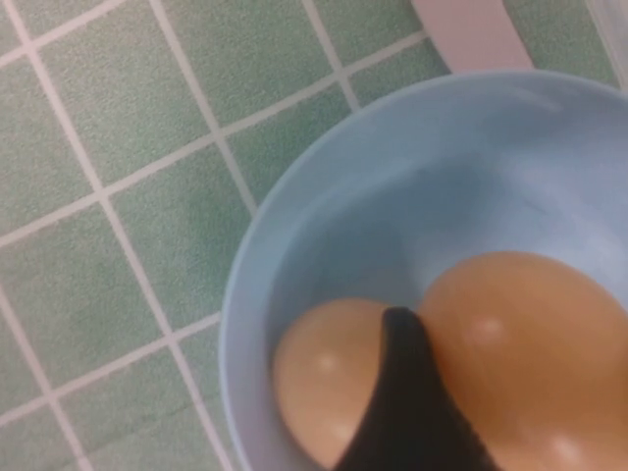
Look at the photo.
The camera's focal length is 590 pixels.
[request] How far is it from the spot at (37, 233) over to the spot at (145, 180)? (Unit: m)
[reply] 0.039
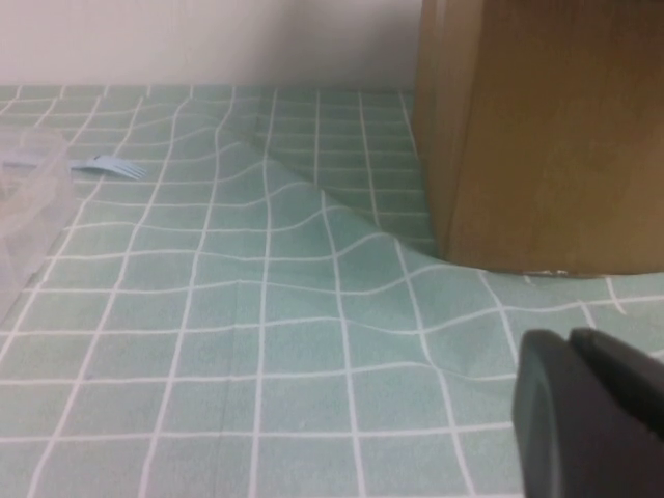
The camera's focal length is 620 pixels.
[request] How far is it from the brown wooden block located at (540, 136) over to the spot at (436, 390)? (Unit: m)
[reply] 0.158
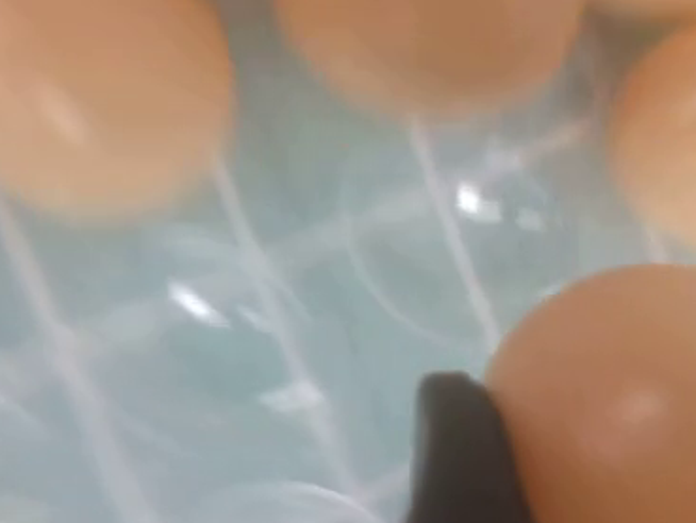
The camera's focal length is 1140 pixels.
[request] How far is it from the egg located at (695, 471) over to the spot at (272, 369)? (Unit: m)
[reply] 0.121
